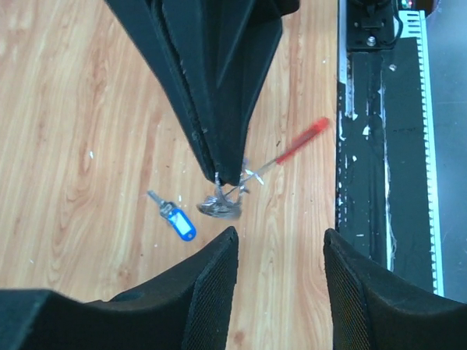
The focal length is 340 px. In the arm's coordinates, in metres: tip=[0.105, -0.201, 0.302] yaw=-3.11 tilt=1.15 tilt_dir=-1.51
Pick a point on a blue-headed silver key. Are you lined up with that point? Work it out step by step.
Blue-headed silver key: at (173, 214)
Where the gripper would land, going straight down: (299, 266)
Gap right in the picture ≈ -0.169 m
Gap up in the picture ≈ 0.066 m
Picture right, in the arm's axes = (cos(yaw), sin(yaw)) = (cos(-3.11), sin(-3.11)) = (-1.000, -0.032)
Picture up, in the arm's axes = (-sin(yaw), cos(yaw)) = (0.032, -1.000)
Move = gap right * picture right + gap up * picture up = -0.169 * (-1.000, -0.032) + 0.066 * (0.032, -1.000) = (0.171, -0.061) m
Target = tip + move = (0.105, -0.201) + (0.171, -0.061) = (0.276, -0.262) m
Length of the move = sqrt(0.171^2 + (-0.061)^2) = 0.182 m
Lined up (within 0.02 m)? 0.182 >= 0.02, so no
